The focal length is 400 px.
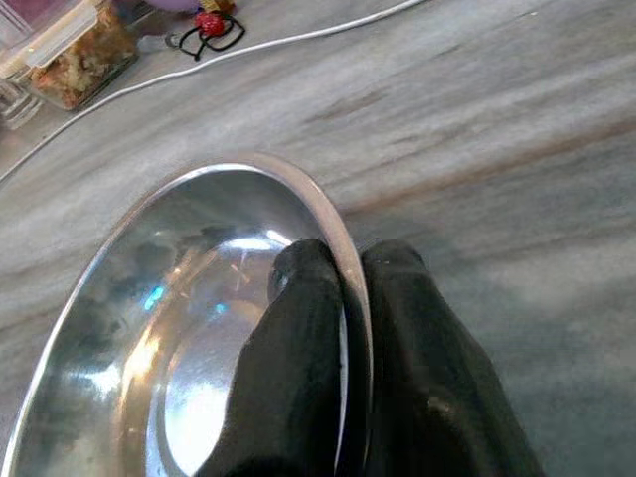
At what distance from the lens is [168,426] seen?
0.144 m

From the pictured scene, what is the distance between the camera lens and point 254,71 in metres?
0.248

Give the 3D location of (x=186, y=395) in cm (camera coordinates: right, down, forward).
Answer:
(-4.8, 5.8, 14.5)

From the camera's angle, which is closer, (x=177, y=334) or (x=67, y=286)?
(x=177, y=334)

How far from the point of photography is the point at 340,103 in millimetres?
186

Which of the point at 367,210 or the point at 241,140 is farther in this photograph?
the point at 241,140

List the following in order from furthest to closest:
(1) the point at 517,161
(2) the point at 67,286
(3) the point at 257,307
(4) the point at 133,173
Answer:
(4) the point at 133,173 > (2) the point at 67,286 > (3) the point at 257,307 > (1) the point at 517,161

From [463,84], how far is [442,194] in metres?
0.054

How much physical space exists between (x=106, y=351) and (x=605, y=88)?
200 millimetres

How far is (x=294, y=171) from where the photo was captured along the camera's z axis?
12.2cm

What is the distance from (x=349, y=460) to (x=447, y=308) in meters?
0.031

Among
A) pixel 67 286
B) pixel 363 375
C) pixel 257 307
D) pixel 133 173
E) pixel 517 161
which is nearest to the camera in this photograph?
pixel 363 375

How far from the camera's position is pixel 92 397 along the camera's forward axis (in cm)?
15.5

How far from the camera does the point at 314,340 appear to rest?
61 mm

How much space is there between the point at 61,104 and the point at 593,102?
43.9cm

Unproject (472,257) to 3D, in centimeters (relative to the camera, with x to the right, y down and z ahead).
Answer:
(4.3, 0.7, 11.2)

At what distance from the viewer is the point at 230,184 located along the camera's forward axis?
0.143m

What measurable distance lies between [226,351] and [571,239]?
0.370 feet

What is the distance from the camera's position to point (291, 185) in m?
0.118

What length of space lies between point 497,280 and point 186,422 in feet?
0.370

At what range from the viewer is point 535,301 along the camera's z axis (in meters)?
0.098

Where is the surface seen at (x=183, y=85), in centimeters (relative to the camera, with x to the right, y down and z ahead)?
(-9.7, -10.7, 28.9)

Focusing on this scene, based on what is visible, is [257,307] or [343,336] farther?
[257,307]
